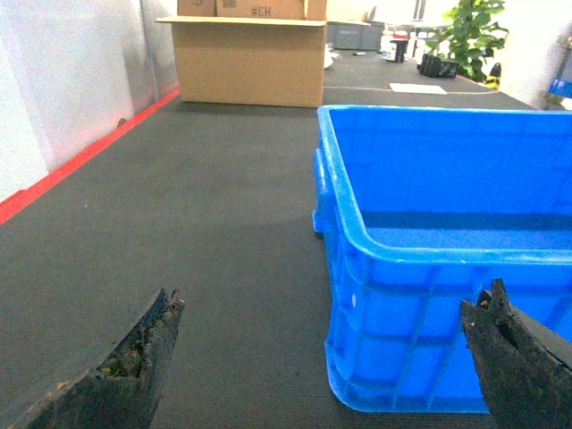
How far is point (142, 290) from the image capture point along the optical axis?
1.395 ft

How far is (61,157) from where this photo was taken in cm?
77.5

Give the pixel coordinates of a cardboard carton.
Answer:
[251,58]

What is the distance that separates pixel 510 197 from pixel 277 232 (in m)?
0.361

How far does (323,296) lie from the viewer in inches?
16.66

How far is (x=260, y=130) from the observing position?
977mm

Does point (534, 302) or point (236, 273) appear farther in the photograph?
point (236, 273)

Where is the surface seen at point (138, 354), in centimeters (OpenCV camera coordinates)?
(-3.5, 2.9, 8.0)

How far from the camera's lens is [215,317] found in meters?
0.391

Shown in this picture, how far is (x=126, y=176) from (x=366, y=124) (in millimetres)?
478

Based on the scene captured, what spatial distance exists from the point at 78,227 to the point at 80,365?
554mm

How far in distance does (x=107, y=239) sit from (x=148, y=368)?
0.497 m

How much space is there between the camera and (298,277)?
1.476ft

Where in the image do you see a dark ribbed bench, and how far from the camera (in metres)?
(180, 232), 0.536 metres

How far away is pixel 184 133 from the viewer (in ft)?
3.078

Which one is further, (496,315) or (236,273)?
(236,273)

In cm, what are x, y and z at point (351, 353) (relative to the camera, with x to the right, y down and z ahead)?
(4.3, 9.9, 27.3)

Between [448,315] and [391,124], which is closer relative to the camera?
[448,315]

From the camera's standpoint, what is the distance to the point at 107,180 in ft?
2.265
